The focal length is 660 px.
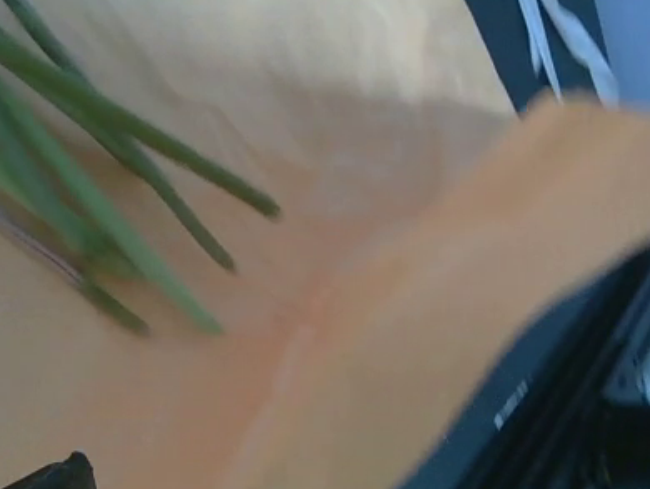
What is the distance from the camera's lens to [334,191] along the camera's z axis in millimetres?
269

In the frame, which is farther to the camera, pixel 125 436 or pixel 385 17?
pixel 385 17

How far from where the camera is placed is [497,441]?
354 millimetres

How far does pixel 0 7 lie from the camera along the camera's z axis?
0.617 ft

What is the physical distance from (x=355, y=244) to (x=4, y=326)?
139mm

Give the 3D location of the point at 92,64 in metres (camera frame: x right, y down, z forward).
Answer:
(-0.068, -0.053, 0.204)

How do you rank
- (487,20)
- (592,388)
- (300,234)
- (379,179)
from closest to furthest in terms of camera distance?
(300,234)
(379,179)
(487,20)
(592,388)

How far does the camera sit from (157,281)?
207 mm

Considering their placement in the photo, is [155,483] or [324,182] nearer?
[155,483]

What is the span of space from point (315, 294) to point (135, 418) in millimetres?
85

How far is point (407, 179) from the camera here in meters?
0.30

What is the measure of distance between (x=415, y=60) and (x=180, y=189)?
0.15 meters

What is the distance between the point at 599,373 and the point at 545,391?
0.261 feet

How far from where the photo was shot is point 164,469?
0.20m

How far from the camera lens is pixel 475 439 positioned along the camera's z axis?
0.34m

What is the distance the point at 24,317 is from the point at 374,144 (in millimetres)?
158

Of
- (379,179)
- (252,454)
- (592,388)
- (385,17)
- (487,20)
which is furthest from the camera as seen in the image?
(592,388)

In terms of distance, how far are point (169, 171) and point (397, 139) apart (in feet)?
0.38

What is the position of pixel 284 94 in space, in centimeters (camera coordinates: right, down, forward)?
(-1.5, -5.7, 25.7)

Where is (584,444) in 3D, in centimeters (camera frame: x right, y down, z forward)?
(17.3, 13.3, 41.5)

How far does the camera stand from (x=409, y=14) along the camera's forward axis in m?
0.33

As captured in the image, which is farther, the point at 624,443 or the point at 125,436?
the point at 624,443

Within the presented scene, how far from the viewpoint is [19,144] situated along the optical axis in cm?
18.1
